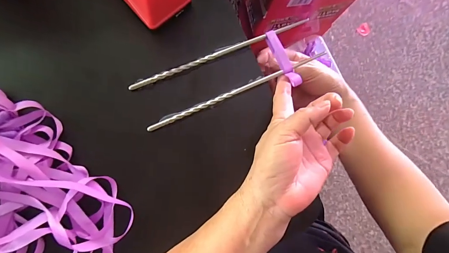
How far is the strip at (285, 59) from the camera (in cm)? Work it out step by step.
Edges: (267, 32), (297, 86)
Actual size ≈ 7.1 cm
Size in the image = √((297 - 267)² + (86 - 32)²) = 62 px
Focal length ≈ 260 px
Depth = focal length · actual size / size in the image = 260 · 7.1 / 62 = 29.8 cm
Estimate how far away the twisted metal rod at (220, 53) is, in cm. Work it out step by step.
Edges: (128, 88), (308, 18)
Actual size ≈ 22.1 cm
Size in the image = √((308 - 128)² + (88 - 18)²) = 193 px
Depth = focal length · actual size / size in the image = 260 · 22.1 / 193 = 29.8 cm
